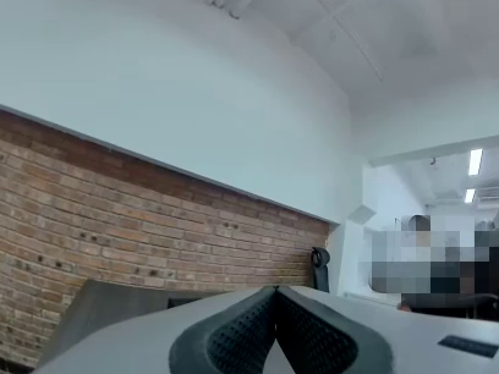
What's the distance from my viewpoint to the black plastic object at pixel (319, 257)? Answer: ~139.3 cm
